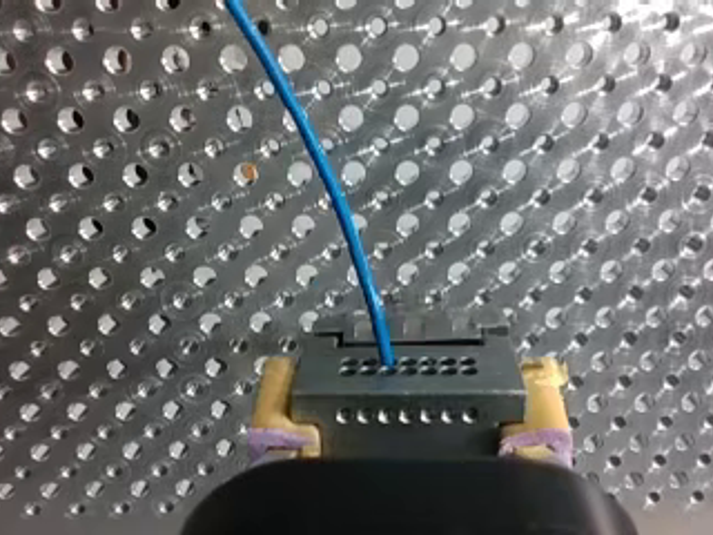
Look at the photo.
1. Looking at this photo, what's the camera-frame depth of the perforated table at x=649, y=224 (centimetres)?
24.9
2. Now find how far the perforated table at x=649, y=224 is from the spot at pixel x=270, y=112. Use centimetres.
14.6
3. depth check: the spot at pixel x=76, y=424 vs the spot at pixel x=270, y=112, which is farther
spot at pixel x=76, y=424
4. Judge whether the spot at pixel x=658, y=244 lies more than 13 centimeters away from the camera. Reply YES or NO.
YES
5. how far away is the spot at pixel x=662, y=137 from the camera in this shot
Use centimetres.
23.8
